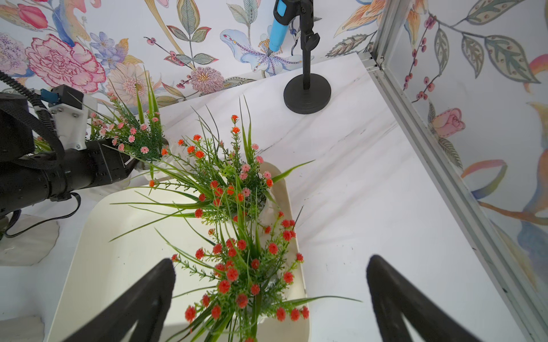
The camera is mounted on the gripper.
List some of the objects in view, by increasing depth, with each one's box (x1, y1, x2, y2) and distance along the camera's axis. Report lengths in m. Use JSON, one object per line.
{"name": "cream plastic tray", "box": [48, 181, 310, 342], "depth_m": 0.349}
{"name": "blue handheld tool", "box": [269, 0, 289, 52], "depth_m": 0.371}
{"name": "black microphone stand", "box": [274, 0, 331, 114], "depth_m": 0.449}

